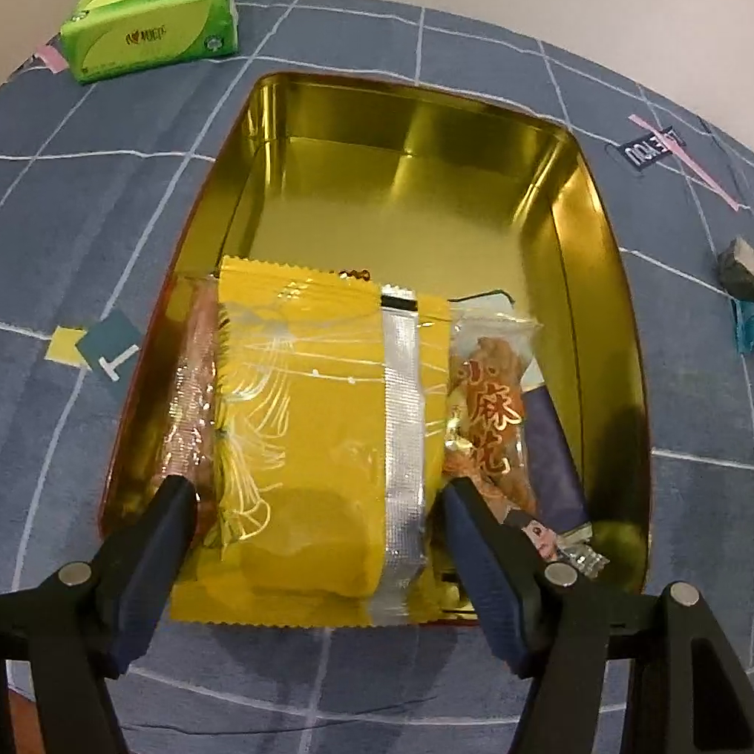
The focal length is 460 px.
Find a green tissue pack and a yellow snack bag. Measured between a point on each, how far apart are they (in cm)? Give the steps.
Green tissue pack: pixel (174, 15), depth ≈ 24.9 cm
Yellow snack bag: pixel (331, 387), depth ≈ 11.4 cm
Difference in the image plane ≈ 27.7 cm
Depth difference = 24.9 - 11.4 = 13.5 cm
Distance = √(difference in the image plane² + depth difference²) = √(27.7² + 13.5²) = 30.8 cm
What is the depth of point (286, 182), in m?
0.230
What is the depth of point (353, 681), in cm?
13.6
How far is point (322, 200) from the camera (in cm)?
22.6
